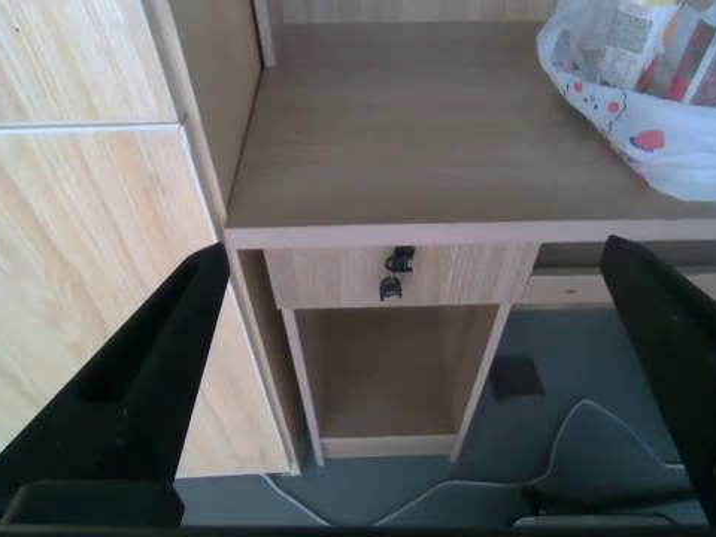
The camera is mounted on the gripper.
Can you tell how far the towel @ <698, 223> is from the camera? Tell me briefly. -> I don't see any towel in this image.
Find the real distance, not the image one, between pixel <428, 458> and the keyed drawer @ <406, 279>. Tell me briefly. -> approx 59.6 cm
What's the range from the camera to pixel <412, 463>? Tell me briefly. -> Its depth is about 98.7 cm.
